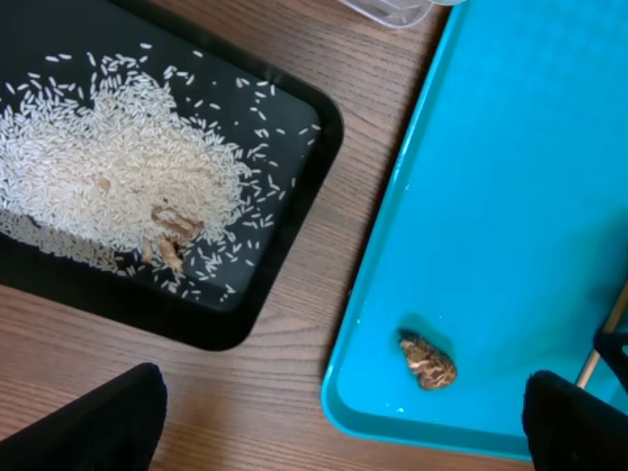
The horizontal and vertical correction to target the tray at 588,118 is 180 millimeters to the right and 12 millimeters up.
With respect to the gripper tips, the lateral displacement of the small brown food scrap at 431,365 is 66 millimeters to the right.
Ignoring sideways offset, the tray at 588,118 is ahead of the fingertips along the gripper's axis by 251 millimeters.
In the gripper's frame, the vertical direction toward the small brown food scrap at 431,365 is down.
